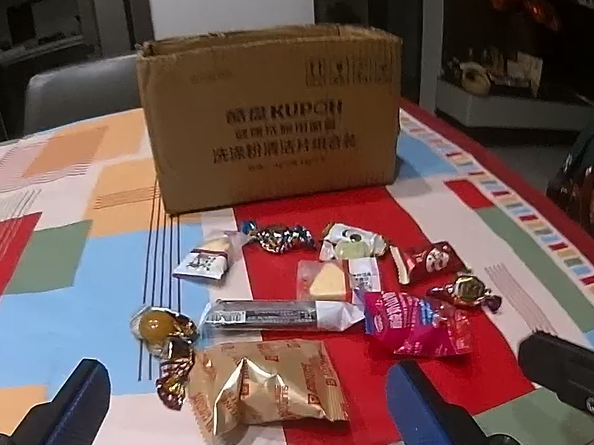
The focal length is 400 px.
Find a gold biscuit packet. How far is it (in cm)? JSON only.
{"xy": [278, 379], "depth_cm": 18.3}
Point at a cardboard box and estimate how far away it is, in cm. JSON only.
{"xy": [289, 109], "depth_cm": 32.8}
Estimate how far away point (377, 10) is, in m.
2.911
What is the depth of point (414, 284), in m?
0.277
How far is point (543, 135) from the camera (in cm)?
219.3
